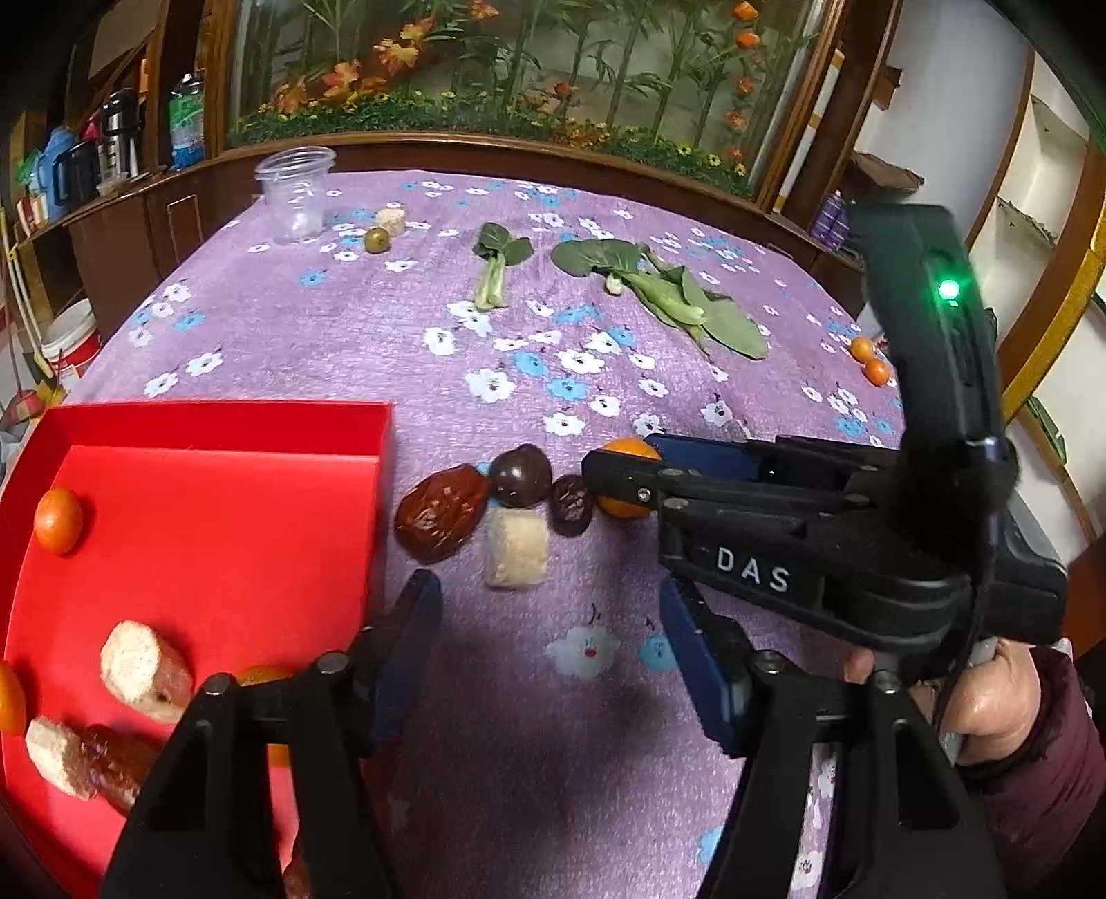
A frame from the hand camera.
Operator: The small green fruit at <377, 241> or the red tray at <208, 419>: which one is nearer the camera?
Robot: Between the small green fruit at <377, 241> and the red tray at <208, 419>, the one closer to the camera is the red tray.
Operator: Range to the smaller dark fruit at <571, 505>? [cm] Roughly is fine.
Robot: Along the camera's viewing axis, the smaller dark fruit at <571, 505> is 17 centimetres out.
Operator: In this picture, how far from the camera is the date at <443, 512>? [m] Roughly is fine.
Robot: Looking through the camera, the date at <443, 512> is about 0.15 metres away.
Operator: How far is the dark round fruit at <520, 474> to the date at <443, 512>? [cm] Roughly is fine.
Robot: The straight-line distance between the dark round fruit at <520, 474> and the date at <443, 512> is 4 centimetres.
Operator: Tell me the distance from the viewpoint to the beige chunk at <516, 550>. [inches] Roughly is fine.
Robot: Relative to the camera, the beige chunk at <516, 550> sits at a depth of 6 inches.
